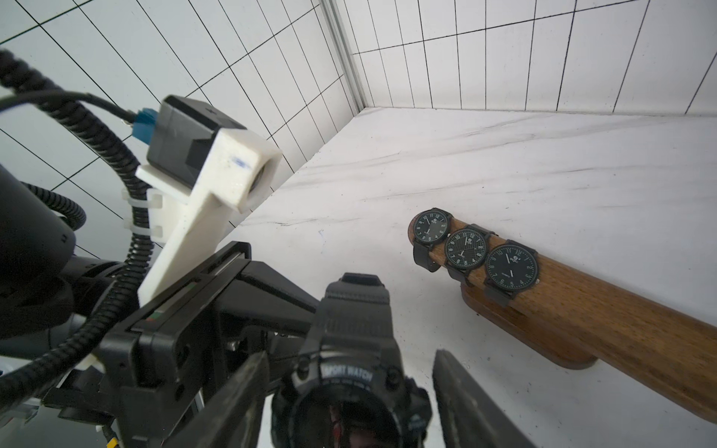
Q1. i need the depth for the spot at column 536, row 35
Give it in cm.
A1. Roughly 42.1 cm.

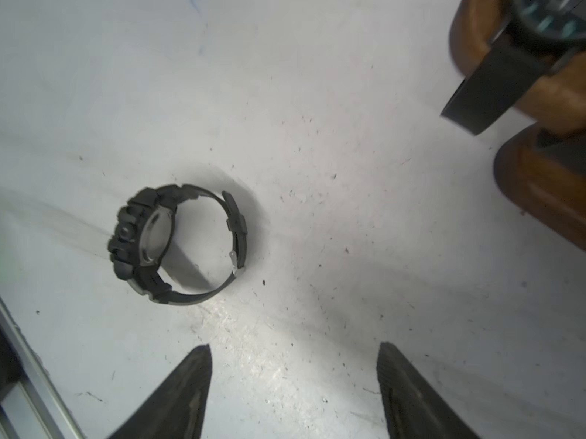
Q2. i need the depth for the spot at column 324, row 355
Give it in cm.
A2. Roughly 16.2 cm.

